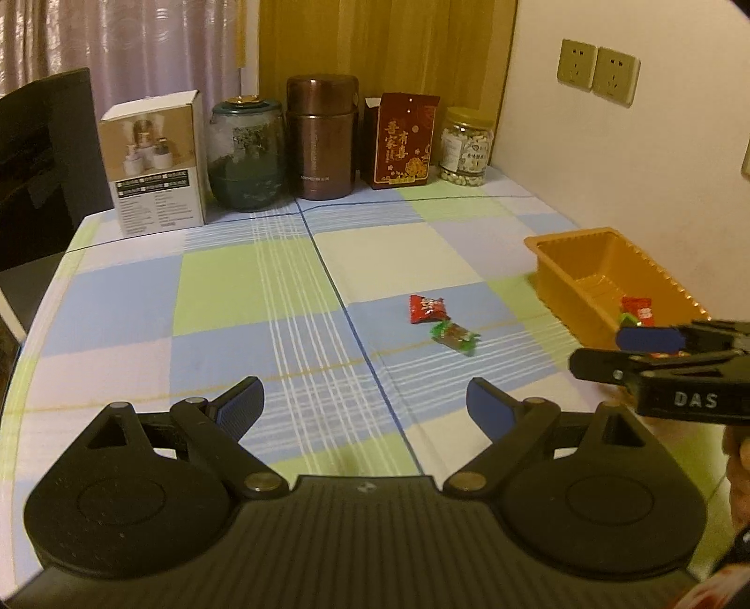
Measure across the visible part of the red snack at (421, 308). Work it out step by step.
Real span ≈ 3.5 cm
Endpoints: (409, 309), (444, 307)
Span in the image = sqrt((444 - 409)^2 + (309 - 307)^2) = 35 px
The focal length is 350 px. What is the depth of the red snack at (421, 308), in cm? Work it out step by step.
Depth = focal length * real span / span in the image = 350 * 3.5 / 35 = 35.0 cm
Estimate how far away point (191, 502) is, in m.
0.050
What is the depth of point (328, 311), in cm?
35.2
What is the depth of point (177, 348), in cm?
29.4
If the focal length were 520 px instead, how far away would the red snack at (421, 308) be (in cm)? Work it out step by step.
Depth = focal length * real span / span in the image = 520 * 3.5 / 35 = 52.0 cm
